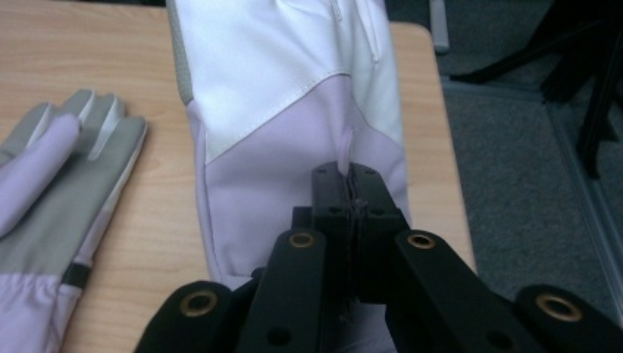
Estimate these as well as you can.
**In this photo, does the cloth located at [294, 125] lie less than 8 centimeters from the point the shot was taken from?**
No.

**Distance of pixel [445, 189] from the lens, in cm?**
It's roughly 28.5 centimeters from the lens.

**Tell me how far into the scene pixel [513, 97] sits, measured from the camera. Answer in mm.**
Approximately 1219 millimeters.

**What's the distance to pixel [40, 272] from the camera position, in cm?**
21.1 centimeters.

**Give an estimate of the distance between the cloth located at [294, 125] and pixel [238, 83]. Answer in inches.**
About 1.1 inches, straight-line.

